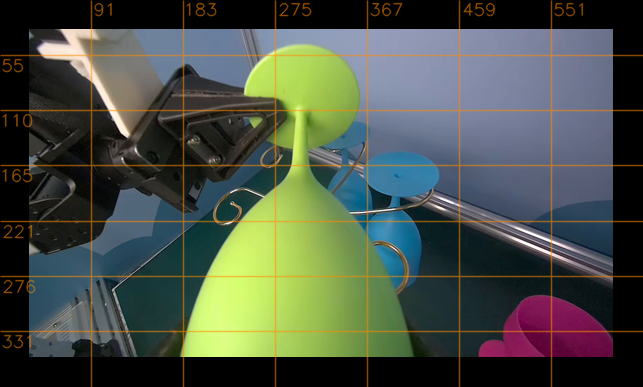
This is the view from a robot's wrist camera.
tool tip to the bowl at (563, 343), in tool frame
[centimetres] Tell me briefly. Move 36.8 cm right, 21.9 cm down and 12.8 cm forward.
